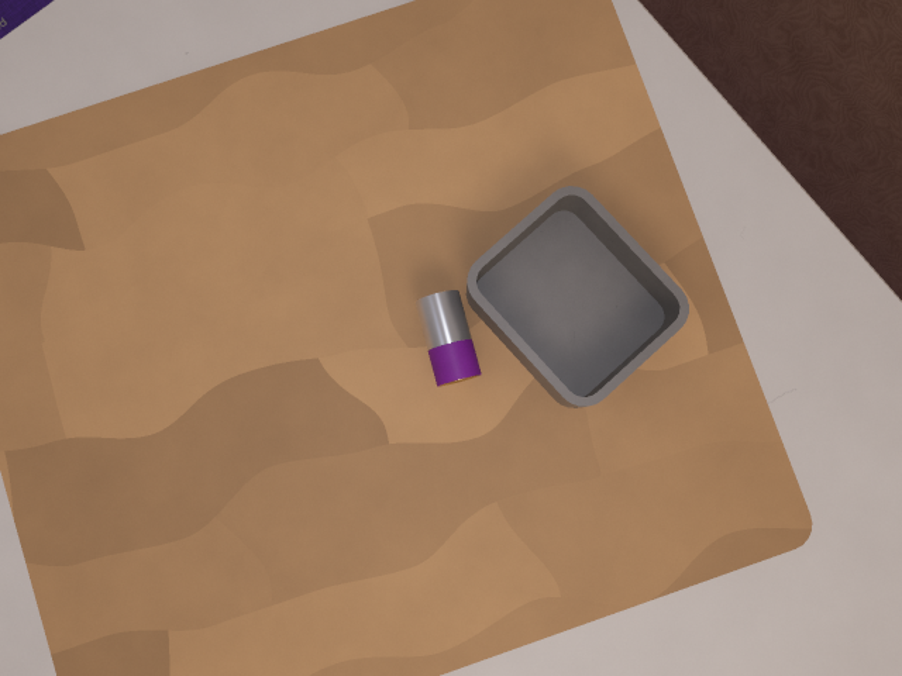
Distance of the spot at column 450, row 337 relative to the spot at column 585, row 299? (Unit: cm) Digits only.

8.5

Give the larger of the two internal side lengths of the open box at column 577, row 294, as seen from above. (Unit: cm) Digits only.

9.1

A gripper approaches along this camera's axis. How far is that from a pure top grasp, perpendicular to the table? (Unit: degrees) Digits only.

6

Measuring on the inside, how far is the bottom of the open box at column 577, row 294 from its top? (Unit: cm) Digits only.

3.1

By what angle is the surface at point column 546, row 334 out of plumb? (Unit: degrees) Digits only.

90

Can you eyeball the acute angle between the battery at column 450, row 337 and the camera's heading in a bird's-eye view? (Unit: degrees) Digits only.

14

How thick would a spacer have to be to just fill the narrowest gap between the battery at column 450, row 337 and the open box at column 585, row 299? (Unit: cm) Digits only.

0.4

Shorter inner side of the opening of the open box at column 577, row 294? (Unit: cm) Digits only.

7.7

